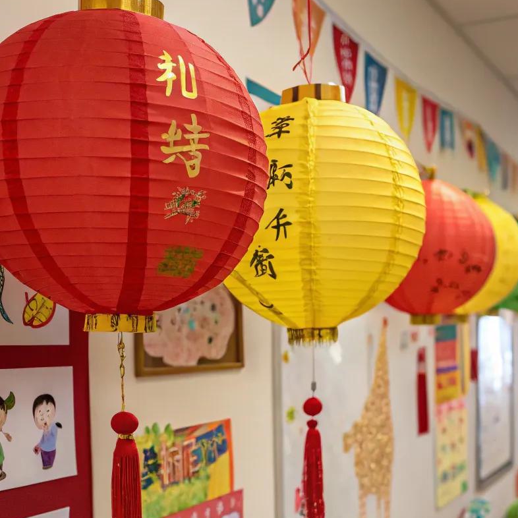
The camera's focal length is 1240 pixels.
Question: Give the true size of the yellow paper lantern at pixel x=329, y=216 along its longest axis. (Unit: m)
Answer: approx. 0.33 metres

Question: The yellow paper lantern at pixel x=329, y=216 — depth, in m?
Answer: approx. 1.60 metres

